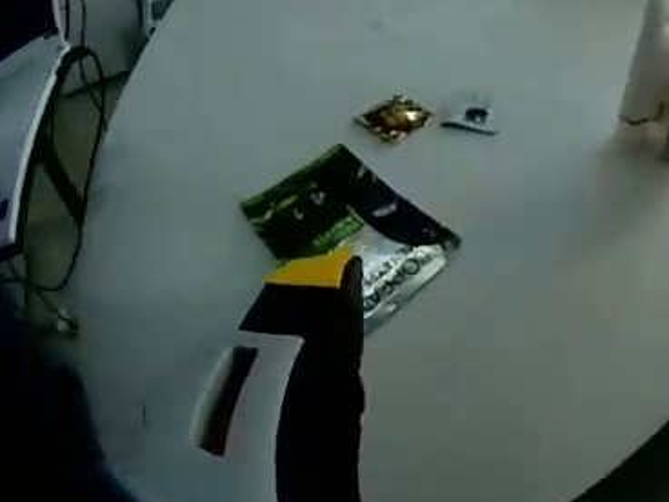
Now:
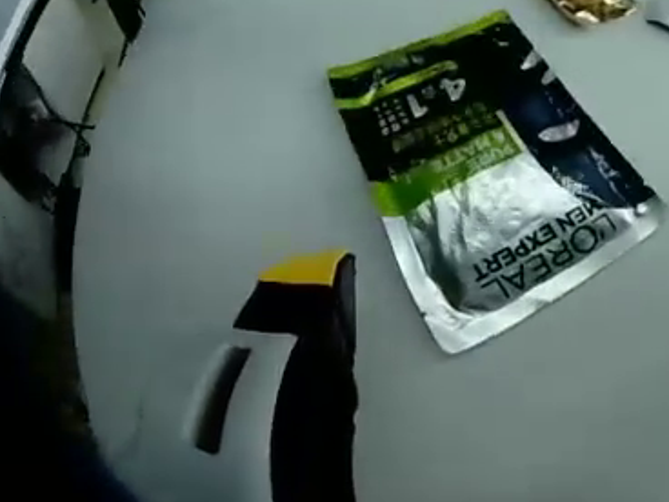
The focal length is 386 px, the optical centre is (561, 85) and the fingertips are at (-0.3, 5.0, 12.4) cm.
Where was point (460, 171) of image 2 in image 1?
[330, 244]
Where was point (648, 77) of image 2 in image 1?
[442, 162]
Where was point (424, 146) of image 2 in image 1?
[307, 234]
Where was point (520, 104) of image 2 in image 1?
[362, 198]
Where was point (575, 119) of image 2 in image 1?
[394, 199]
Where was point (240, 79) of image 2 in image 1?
[180, 217]
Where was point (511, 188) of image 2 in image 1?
[363, 246]
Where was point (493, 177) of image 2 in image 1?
[351, 242]
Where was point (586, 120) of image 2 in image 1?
[401, 199]
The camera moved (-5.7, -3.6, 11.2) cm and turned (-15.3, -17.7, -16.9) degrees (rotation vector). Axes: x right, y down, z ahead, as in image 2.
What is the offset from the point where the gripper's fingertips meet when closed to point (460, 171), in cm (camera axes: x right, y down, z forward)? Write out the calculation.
In image 1: (330, 244)
Lens distortion: too large to triangulate
Estimated depth ~ 17.0 cm
Right of the camera ~ -4.6 cm
Down from the camera ~ 3.9 cm
Offset = (right, down, depth) - fingertips = (-4.6, 3.9, 17.0) - (-0.3, 5.0, 12.4) = (-4.3, -1.1, 4.6) cm
Between the fingers? no
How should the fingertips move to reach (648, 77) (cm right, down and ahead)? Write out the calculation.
In image 1: (442, 162)
Lens distortion: too large to triangulate
Estimated depth ~ 23.7 cm
Right of the camera = (x - centre x) * depth / focal length = (648 - 561) * 23.7 / 386 = 5.3 cm
Down from the camera = (y - centre y) * depth / focal length = (77 - 85) * 23.7 / 386 = -0.5 cm
Offset = (right, down, depth) - fingertips = (5.3, -0.5, 23.7) - (-0.3, 5.0, 12.4) = (5.6, -5.5, 11.3) cm
Between the fingers? no
